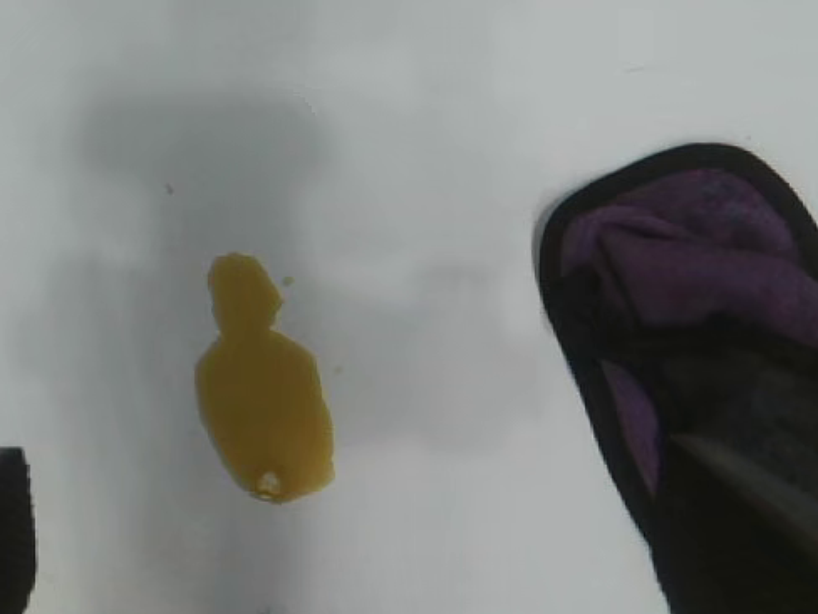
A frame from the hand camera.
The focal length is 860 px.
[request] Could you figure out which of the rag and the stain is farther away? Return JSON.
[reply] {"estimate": "stain"}
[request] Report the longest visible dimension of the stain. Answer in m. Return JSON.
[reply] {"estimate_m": 0.088}
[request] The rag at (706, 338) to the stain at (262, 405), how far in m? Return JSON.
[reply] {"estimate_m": 0.140}
